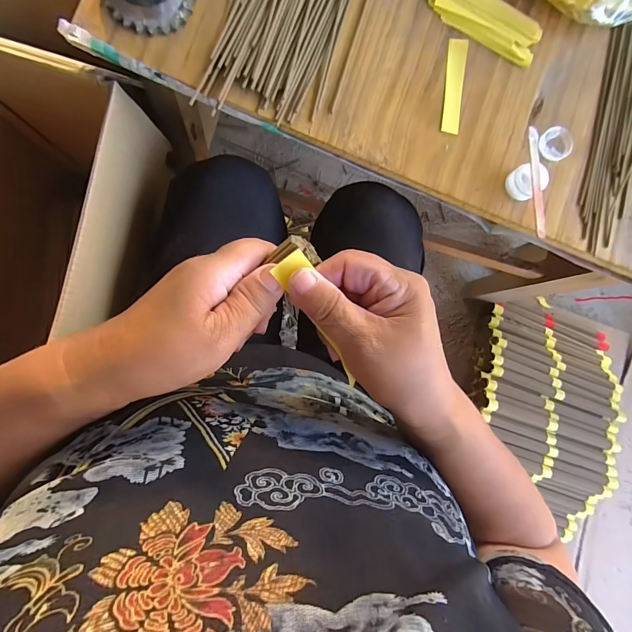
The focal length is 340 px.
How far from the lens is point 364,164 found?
0.381 m

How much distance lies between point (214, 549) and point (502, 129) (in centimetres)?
48.7

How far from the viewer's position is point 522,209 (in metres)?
0.398

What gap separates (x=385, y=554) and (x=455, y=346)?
0.768 metres

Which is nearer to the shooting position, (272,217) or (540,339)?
(272,217)

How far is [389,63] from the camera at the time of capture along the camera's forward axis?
1.261 feet

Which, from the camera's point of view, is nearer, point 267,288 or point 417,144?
point 267,288

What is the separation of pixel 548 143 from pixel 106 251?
532 millimetres

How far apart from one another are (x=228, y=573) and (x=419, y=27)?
0.526 meters

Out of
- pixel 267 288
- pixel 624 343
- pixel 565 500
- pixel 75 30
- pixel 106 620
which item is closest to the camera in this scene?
pixel 106 620

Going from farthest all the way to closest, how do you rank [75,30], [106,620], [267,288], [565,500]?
[565,500] > [75,30] > [267,288] > [106,620]

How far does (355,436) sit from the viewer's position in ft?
0.707

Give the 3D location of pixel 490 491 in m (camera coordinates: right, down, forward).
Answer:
(0.118, 0.119, 0.231)

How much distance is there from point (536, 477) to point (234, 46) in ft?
2.844

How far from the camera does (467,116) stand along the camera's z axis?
394 millimetres

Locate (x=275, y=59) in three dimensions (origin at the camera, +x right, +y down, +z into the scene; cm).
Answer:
(-4.3, -27.3, 36.0)

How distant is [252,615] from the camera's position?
12.2 centimetres

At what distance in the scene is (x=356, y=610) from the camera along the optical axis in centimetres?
13.1

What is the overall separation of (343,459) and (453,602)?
0.077 m

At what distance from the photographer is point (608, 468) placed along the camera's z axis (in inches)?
27.54

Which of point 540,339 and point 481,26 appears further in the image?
point 540,339

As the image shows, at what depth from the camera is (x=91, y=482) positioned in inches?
6.11

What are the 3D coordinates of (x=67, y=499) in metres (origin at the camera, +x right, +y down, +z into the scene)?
(-0.112, 0.083, 0.153)
